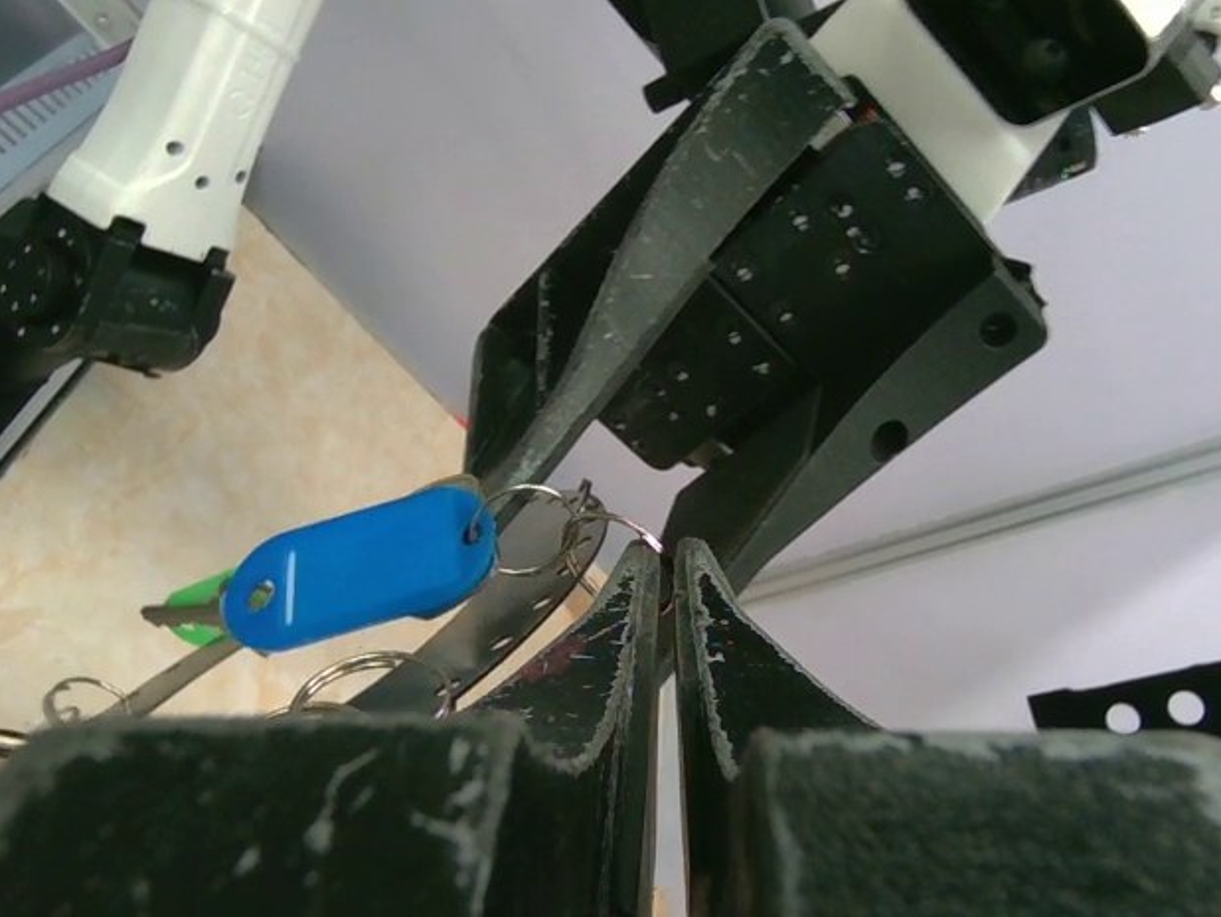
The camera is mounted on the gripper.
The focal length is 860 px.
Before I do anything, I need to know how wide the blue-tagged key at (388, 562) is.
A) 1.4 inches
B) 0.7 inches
B)
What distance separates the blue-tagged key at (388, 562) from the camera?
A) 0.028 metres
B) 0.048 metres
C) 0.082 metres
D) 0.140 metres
D)
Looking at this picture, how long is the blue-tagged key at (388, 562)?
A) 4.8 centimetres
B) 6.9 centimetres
A)
